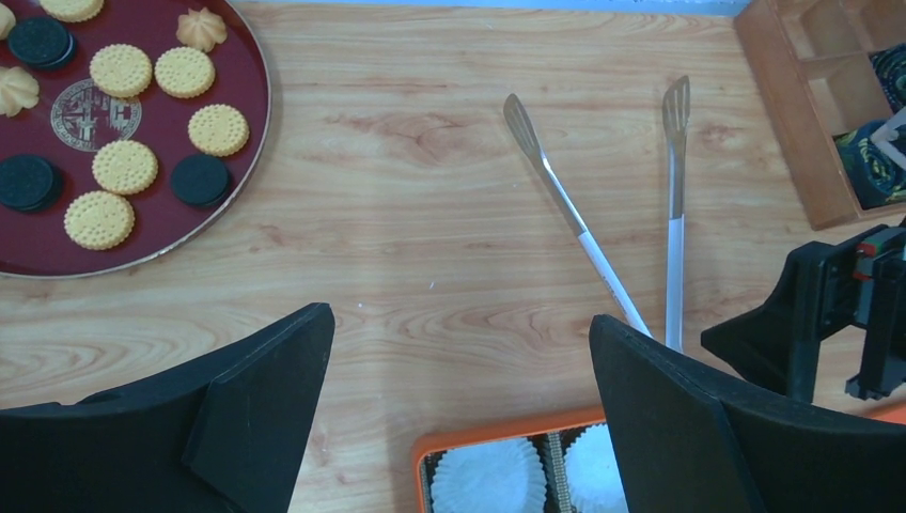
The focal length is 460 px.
Would a small pan to the left move the golden cookie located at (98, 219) closer to the edge of the picture?
Answer:
No.
If this photo were cropped to just its left half, would most of the golden cookie survive the crop?
Answer:
Yes.
Which way, right or left, should the robot turn its wrist to bring the gold emblem to the middle of the picture?
Answer:
Left.
